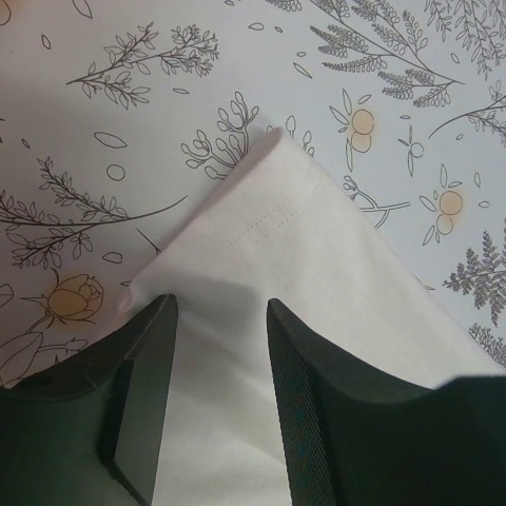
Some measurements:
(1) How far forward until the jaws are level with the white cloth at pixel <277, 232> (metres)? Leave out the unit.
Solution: 0.026
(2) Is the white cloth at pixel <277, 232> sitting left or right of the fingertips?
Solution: right
